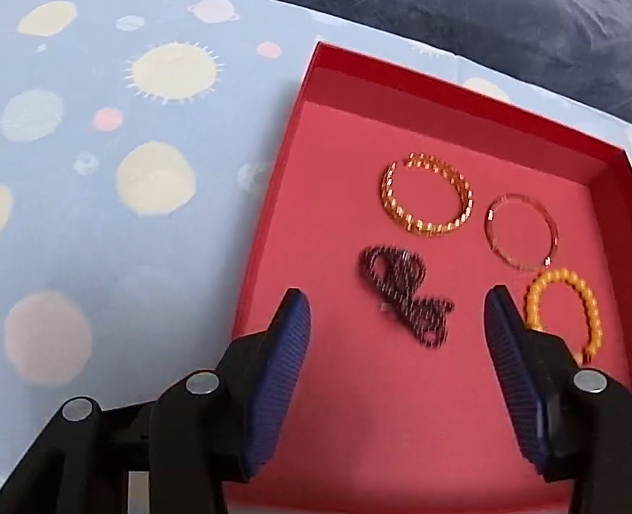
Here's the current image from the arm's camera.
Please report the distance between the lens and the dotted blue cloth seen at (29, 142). 8.9 in
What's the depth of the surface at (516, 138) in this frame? 11.0 in
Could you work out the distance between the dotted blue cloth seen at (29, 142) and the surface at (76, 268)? 3.6 in
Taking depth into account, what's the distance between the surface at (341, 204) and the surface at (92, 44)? 8.6 in
